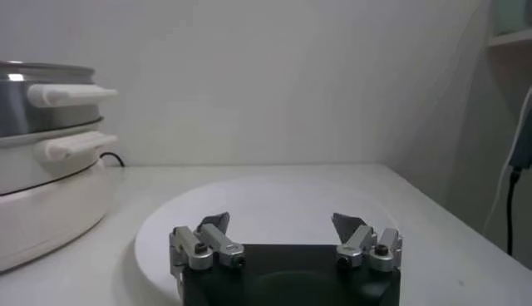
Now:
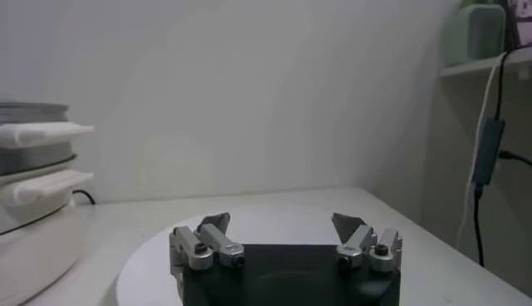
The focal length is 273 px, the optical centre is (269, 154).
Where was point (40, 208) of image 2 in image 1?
[70, 165]
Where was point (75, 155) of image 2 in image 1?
[101, 118]
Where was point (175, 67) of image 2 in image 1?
[199, 32]
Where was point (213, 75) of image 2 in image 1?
[237, 41]
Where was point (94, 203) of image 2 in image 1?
[123, 164]
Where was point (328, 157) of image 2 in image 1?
[352, 131]
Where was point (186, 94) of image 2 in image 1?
[210, 61]
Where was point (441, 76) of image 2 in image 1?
[488, 46]
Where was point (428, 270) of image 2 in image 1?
[445, 251]
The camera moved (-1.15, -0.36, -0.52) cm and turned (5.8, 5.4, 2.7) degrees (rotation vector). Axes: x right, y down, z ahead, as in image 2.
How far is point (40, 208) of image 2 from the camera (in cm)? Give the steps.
Same point in image 1: (70, 165)
Lens distortion: small
Corrected for the turn = (70, 165) rotated by (-5.8, -5.4, -2.7) degrees = (26, 206)
Shift in x = 26 - 40 = -14 px
Pixels from centre = 26 - 269 = -243 px
Depth = (focal length * move right - pixels from centre * move ahead) / shift = (273 * (-1.15) - (-243) * (-0.52)) / (-14) = (-313.95 - 126.36) / (-14) = -440.31 / (-14) = 31.5 cm
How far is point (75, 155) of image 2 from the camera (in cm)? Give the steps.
Same point in image 1: (101, 118)
Lens distortion: small
Corrected for the turn = (101, 118) rotated by (-5.8, -5.4, -2.7) degrees = (64, 153)
Shift in x = 64 - 75 = -11 px
Pixels from centre = 64 - 269 = -205 px
Depth = (focal length * move right - pixels from centre * move ahead) / shift = (273 * (-1.15) - (-205) * (-0.52)) / (-11) = (-313.95 - 106.6) / (-11) = -420.55 / (-11) = 38.2 cm
